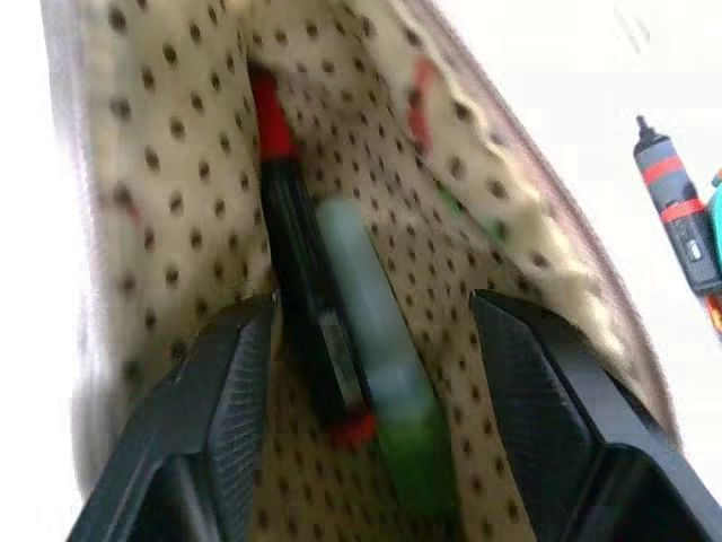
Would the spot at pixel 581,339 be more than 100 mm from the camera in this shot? No
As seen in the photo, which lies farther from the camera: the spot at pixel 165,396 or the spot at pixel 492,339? The spot at pixel 492,339
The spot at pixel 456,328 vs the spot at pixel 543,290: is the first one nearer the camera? No
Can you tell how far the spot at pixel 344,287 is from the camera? ~139 mm
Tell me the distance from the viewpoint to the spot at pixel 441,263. ~134 mm
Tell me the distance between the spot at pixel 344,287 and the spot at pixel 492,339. ~57 mm
